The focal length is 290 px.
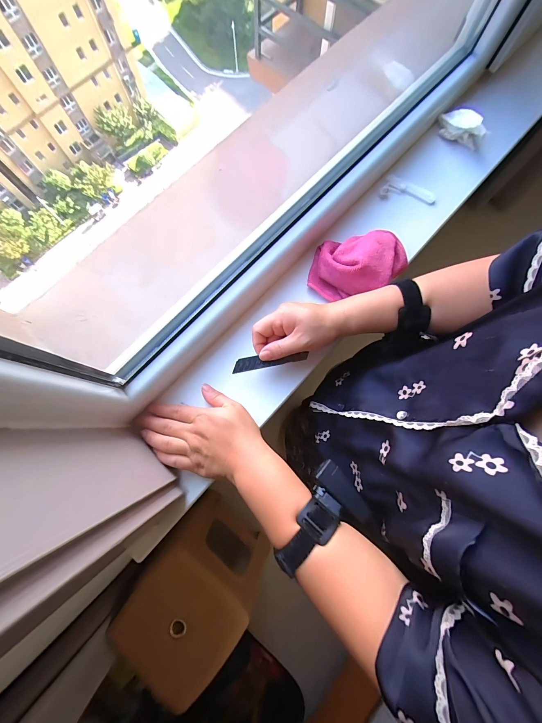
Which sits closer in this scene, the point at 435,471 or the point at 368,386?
the point at 435,471

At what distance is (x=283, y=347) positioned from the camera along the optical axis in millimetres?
350

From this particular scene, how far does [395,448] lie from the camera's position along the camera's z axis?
28.3cm

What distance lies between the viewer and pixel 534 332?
0.686 feet

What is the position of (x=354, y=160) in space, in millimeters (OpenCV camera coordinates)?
(120, -289, 415)

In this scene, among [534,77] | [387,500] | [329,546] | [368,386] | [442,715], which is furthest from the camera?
[534,77]

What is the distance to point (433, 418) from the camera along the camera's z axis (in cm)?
25.7

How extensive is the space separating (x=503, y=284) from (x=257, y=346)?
0.276m

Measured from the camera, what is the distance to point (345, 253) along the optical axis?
0.394m

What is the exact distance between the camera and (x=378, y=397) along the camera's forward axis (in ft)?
1.108

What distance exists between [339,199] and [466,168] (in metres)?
0.248

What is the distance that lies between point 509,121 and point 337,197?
0.962 meters

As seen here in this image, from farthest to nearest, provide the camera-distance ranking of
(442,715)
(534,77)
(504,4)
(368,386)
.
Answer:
(534,77)
(504,4)
(368,386)
(442,715)

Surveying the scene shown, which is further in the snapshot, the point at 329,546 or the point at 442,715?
the point at 329,546

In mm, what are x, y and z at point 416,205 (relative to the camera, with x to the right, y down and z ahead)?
(236, -252, 467)

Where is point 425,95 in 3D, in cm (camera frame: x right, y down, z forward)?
(23.9, -41.0, 44.5)

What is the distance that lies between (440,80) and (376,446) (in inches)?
22.20

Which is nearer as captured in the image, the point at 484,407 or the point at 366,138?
the point at 484,407

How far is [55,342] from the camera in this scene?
424 mm

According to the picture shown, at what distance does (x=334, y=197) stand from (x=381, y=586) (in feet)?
1.515

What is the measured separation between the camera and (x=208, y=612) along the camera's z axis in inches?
29.89

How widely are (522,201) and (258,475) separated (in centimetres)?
198.1

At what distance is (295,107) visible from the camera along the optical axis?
520 millimetres
